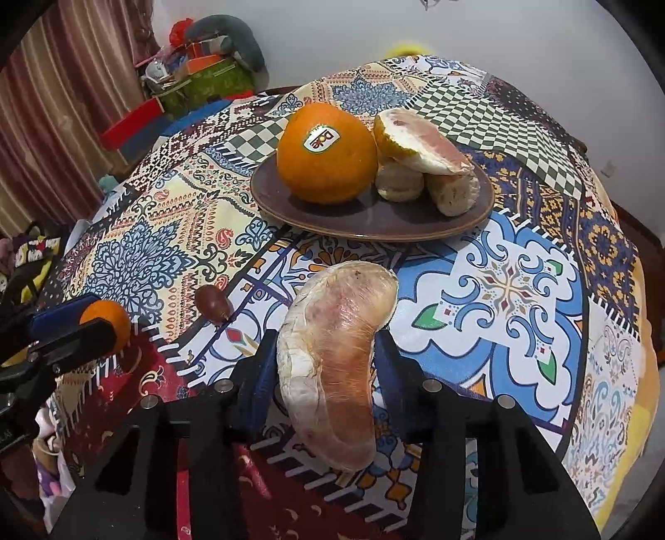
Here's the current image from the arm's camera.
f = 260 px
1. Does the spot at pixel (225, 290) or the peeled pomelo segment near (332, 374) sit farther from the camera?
The spot at pixel (225, 290).
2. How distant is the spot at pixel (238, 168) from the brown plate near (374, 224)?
15.7 centimeters.
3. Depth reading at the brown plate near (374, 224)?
15.5 centimeters.
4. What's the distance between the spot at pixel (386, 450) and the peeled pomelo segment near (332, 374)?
4.3 centimeters.
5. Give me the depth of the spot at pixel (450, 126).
25.8 centimeters.
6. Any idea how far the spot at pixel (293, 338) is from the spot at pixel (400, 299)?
6.1 centimeters.
